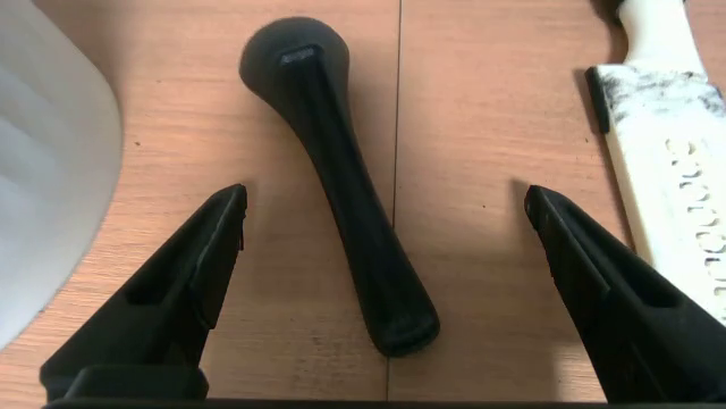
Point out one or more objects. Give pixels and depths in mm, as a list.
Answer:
- white knife (653, 148): 135 mm
- black utensil (339, 194): 131 mm

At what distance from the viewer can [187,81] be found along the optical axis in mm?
162

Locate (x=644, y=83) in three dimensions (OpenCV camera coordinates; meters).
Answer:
(0.111, -0.047, 0.144)

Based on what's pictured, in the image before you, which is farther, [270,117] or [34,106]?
[270,117]

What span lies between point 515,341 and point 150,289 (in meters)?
0.106

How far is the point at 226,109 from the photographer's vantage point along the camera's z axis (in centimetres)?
15.7

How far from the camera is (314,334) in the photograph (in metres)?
0.121

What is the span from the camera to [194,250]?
0.089m

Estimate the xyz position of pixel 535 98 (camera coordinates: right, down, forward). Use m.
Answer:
(0.073, -0.044, 0.156)

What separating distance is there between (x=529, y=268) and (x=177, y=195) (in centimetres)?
13.4

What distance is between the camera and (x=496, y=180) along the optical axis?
14.6 centimetres

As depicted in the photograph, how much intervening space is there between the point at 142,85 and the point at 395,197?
0.121 meters

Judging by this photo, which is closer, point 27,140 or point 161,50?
point 27,140

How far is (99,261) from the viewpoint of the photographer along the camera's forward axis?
13.2cm

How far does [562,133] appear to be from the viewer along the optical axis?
0.490 feet

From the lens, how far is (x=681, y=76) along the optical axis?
0.144 meters

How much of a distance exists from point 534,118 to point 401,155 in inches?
2.27
